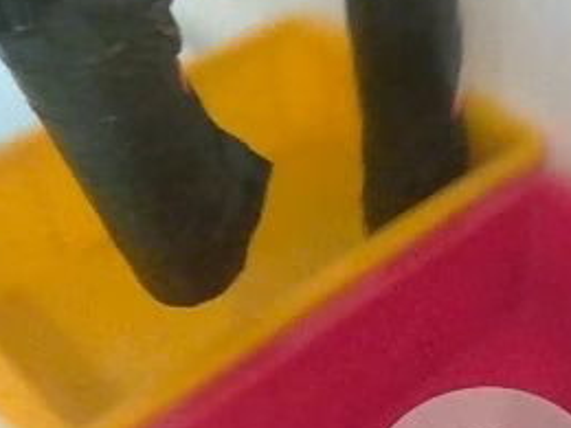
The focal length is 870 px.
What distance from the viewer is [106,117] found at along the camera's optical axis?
24.6cm

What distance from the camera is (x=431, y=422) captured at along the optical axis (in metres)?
0.17

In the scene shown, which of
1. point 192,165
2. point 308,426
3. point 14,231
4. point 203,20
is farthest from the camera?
point 203,20

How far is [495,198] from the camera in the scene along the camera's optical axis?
351 mm

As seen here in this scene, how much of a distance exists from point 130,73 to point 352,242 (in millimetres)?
223

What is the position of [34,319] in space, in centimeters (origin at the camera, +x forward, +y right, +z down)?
(43.2, -11.6, 5.1)

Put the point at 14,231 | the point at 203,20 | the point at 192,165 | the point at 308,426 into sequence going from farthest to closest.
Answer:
1. the point at 203,20
2. the point at 14,231
3. the point at 308,426
4. the point at 192,165

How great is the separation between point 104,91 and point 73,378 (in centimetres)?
19.9

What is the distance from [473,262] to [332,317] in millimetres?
73

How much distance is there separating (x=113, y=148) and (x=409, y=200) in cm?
16.0

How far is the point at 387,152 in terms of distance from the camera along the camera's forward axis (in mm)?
367

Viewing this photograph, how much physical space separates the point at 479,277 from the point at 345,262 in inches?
2.52

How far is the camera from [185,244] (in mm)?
284

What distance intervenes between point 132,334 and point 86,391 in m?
0.04

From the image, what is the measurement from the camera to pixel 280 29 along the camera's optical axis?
0.48 metres

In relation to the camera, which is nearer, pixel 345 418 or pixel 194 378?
pixel 194 378

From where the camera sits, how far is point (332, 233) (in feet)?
1.48

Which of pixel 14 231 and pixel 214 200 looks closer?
pixel 214 200

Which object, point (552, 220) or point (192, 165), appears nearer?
point (192, 165)

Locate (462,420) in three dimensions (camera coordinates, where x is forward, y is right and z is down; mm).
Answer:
(168, 35, 42)

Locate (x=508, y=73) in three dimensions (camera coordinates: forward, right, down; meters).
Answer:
(0.388, 0.100, -0.064)

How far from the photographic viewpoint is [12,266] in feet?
1.44

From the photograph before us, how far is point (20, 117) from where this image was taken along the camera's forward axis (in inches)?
21.58
